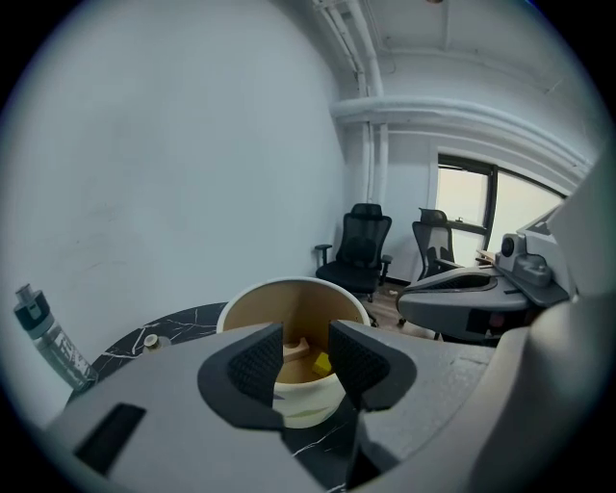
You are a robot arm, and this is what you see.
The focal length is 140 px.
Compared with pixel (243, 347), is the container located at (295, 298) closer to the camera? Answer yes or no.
No

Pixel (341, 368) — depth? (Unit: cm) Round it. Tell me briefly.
Relative to the camera, pixel (341, 368) sits at a depth of 9 centimeters.

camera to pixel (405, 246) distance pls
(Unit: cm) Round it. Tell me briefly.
Measured from the camera, pixel (405, 246) is 165 centimeters away.

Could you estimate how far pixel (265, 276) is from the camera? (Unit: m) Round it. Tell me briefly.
Along the camera's viewing axis, pixel (265, 276) is 0.85 meters out.

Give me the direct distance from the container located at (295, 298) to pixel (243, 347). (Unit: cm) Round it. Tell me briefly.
Between the container located at (295, 298) and pixel (243, 347), the distance is 20 centimeters.

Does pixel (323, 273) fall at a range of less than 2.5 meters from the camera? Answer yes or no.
Yes

